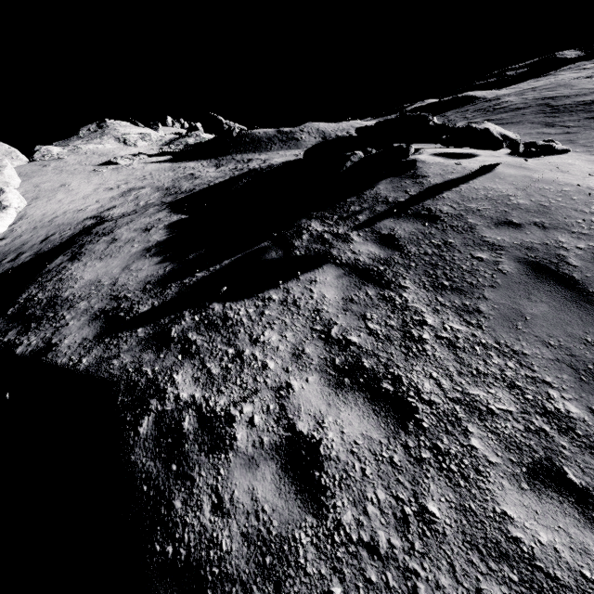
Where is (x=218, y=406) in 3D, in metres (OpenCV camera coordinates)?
(-0.80, 1.11, 3.02)

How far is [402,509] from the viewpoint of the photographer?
7.45 ft

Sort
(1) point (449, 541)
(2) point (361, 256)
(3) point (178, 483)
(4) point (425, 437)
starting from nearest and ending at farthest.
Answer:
(1) point (449, 541) → (3) point (178, 483) → (4) point (425, 437) → (2) point (361, 256)

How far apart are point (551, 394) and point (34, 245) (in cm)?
2065

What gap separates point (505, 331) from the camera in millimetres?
3611

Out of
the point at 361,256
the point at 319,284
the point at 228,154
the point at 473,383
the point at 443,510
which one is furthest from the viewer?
the point at 228,154

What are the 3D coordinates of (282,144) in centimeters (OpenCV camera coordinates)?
(-159, -1688, 3284)

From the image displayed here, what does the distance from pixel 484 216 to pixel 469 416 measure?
4.08 meters

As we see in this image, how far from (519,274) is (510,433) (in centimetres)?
253

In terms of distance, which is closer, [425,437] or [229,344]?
[425,437]

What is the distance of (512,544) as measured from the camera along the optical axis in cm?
208

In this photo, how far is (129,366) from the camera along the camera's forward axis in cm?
351

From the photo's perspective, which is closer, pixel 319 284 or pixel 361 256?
pixel 319 284

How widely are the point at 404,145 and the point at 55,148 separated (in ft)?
174

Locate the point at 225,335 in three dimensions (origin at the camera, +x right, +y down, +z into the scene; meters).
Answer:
(-0.91, 0.49, 3.81)

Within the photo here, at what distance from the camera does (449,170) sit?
722 centimetres

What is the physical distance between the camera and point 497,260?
14.9 ft

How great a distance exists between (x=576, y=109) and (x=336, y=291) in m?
15.6

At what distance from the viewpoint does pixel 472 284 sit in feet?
14.0

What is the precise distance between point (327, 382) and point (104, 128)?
66010 millimetres

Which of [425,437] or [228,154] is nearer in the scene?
[425,437]

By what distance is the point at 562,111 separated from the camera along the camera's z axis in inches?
492

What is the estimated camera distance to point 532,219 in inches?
200
